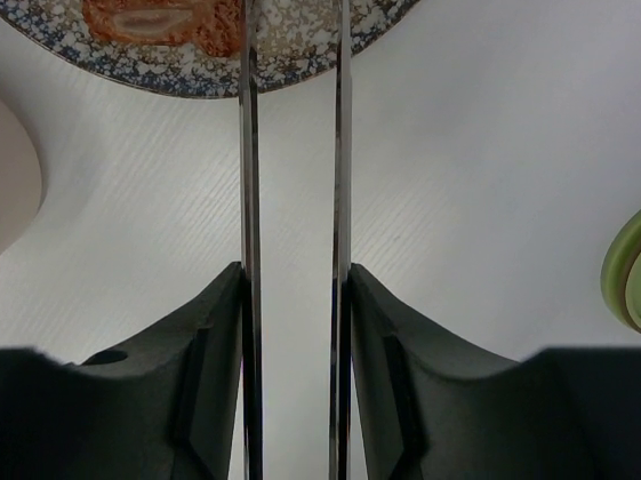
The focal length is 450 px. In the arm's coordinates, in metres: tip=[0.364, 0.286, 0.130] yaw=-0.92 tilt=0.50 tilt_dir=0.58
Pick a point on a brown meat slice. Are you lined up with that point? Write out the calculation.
Brown meat slice: at (139, 5)
Where the gripper would land: (289, 171)
Error right in the picture ≈ -0.069 m
Error up in the picture ≈ 0.088 m
Picture right, in the arm's axes = (cos(yaw), sin(yaw)) = (cos(-0.92), sin(-0.92)) = (0.606, -0.796)
Picture up, in the arm's axes = (-sin(yaw), cos(yaw)) = (0.796, 0.606)
Move = error right × picture right + error up × picture up = -0.069 × (0.606, -0.796) + 0.088 × (0.796, 0.606) = (0.028, 0.108) m
Goal = tip + move = (0.364, 0.286) + (0.028, 0.108) = (0.392, 0.394) m
Distance to move = √(0.028² + 0.108²) = 0.112 m
Lined up (within 0.02 m)? 0.112 ≥ 0.02, so no
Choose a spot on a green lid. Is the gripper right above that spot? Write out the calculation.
Green lid: at (632, 265)
Where the gripper would land: (289, 171)
Error right in the picture ≈ 0.215 m
Error up in the picture ≈ -0.063 m
Picture right, in the arm's axes = (cos(yaw), sin(yaw)) = (cos(-0.92), sin(-0.92)) = (0.606, -0.796)
Picture up, in the arm's axes = (-sin(yaw), cos(yaw)) = (0.796, 0.606)
Move = error right × picture right + error up × picture up = 0.215 × (0.606, -0.796) + (-0.063) × (0.796, 0.606) = (0.080, -0.209) m
Goal = tip + move = (0.364, 0.286) + (0.080, -0.209) = (0.444, 0.077) m
Distance to move = √(0.080² + (-0.209)²) = 0.224 m
Lined up (within 0.02 m)? 0.224 ≥ 0.02, so no
